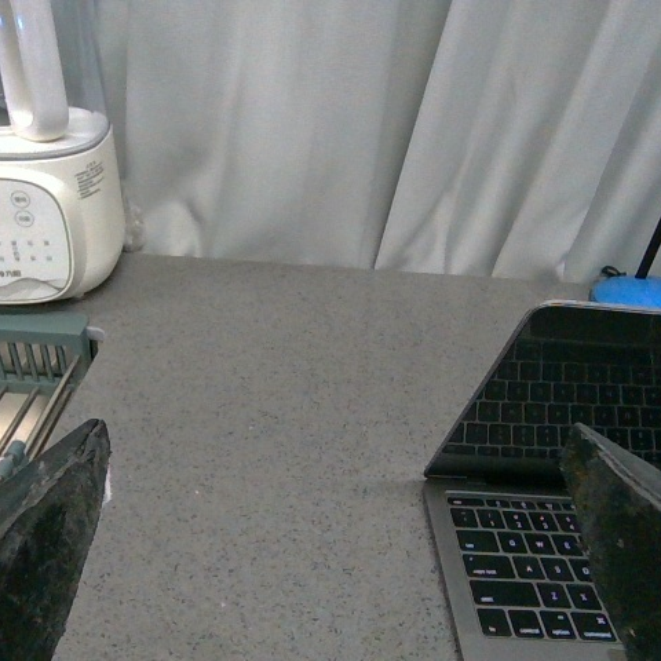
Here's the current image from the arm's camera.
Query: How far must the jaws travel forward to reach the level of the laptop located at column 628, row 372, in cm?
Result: 16.4 centimeters.
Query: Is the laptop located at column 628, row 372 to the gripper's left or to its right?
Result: Right.
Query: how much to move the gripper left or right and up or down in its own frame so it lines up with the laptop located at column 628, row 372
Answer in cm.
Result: Right: 17.6 centimeters / down: 9.4 centimeters.
